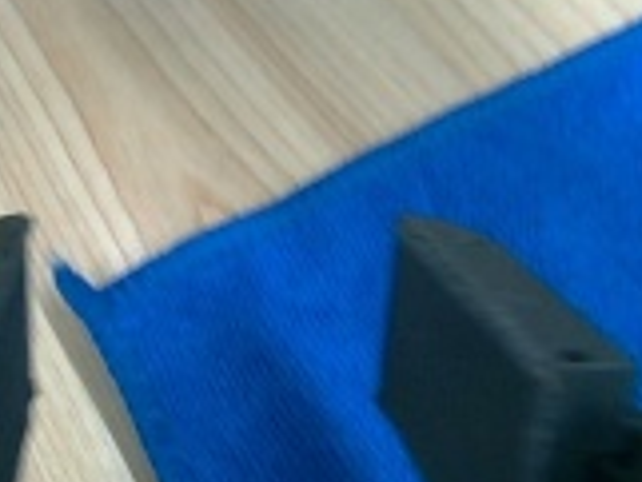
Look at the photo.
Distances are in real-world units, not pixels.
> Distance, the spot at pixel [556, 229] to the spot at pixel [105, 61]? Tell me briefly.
Close to 89 mm.
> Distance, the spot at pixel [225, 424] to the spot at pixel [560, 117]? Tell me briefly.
Close to 84 mm.
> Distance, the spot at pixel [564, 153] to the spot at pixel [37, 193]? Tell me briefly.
Close to 95 mm.
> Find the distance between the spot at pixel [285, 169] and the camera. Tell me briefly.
161 mm from the camera.
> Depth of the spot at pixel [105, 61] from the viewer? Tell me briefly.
169 mm from the camera.
